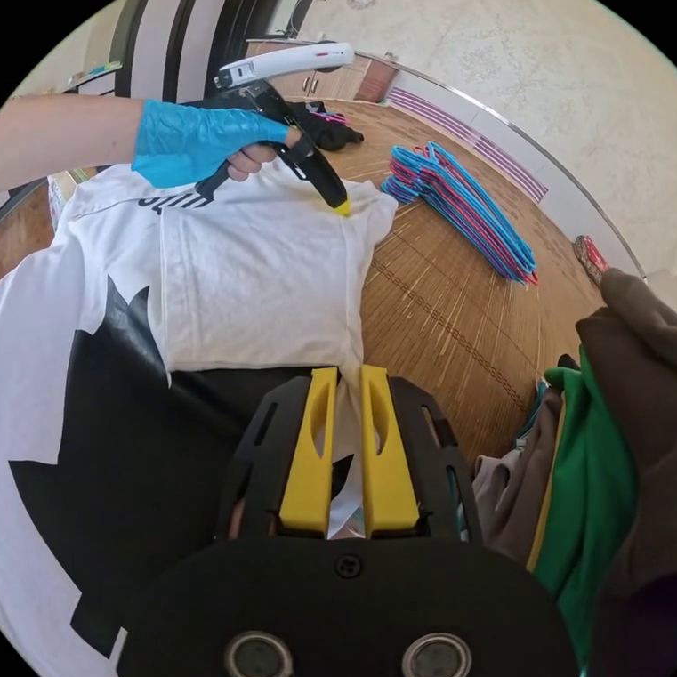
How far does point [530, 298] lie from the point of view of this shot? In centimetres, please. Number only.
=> 42.8
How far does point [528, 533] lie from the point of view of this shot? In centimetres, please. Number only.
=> 9.4
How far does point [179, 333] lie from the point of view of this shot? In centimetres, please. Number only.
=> 16.8
